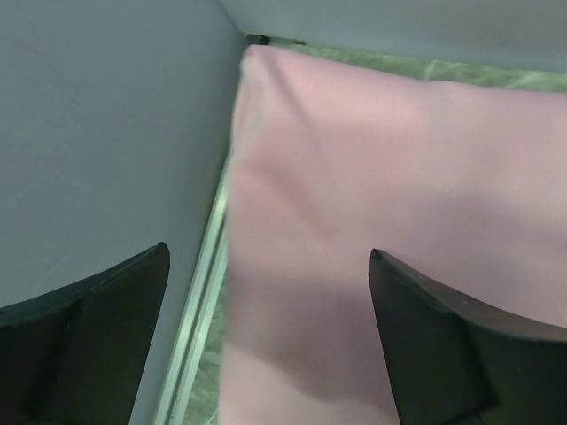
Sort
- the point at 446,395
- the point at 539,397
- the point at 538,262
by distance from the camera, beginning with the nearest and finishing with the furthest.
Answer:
the point at 539,397
the point at 446,395
the point at 538,262

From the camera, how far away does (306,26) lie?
0.911ft

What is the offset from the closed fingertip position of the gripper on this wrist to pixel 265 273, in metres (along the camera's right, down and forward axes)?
(-0.004, 0.016, 0.048)

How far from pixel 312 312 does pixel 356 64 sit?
199 millimetres

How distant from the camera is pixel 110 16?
0.193m

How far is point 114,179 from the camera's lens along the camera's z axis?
8.88 inches

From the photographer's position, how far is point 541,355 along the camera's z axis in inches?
1.98

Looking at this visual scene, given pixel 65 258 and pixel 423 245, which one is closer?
pixel 423 245

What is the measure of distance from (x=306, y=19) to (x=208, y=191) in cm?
16.8

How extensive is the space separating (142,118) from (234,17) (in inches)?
5.21

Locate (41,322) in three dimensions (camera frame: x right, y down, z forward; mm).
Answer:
(-50, 23, 72)

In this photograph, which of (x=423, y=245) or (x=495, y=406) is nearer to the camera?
(x=495, y=406)

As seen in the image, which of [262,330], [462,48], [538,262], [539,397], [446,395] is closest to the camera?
[539,397]

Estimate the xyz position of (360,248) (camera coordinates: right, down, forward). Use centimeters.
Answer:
(4.1, 1.8, 18.2)

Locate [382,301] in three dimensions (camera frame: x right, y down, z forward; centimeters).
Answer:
(3.8, 3.3, 13.1)

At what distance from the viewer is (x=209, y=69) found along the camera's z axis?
0.931 ft

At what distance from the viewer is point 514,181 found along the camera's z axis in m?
0.162

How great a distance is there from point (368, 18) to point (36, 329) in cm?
26.1

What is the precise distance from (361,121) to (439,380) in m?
0.132

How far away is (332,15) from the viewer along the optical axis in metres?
0.255

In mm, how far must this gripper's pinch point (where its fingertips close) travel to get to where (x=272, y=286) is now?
51

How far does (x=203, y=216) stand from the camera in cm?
32.8

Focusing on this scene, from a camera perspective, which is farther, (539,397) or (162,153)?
(162,153)

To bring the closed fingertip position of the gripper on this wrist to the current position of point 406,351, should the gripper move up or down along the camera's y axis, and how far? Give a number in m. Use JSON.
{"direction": "down", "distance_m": 0.024}

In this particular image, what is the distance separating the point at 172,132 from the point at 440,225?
19.8 centimetres

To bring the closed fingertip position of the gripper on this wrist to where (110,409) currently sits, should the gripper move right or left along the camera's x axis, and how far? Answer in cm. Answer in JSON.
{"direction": "left", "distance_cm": 4.4}

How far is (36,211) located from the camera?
183mm
